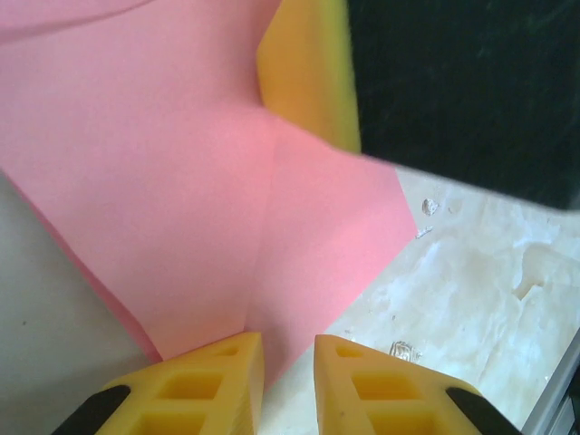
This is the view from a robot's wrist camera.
**Question:** For this image, determine the depth of pixel x=566, y=407. (Unit: m) Just the number.
**Answer:** 0.225

**Question:** Who is nearer to the camera, pixel x=470, y=191 or pixel x=159, y=270?
**Answer:** pixel x=159, y=270

**Question:** Could you estimate how far pixel x=326, y=366 is from the camera? (Unit: m) Just the number.
**Answer:** 0.073

**Question:** From where this photo was taken, how far away is pixel x=415, y=380? (Unit: m) Just the number.
**Answer:** 0.066

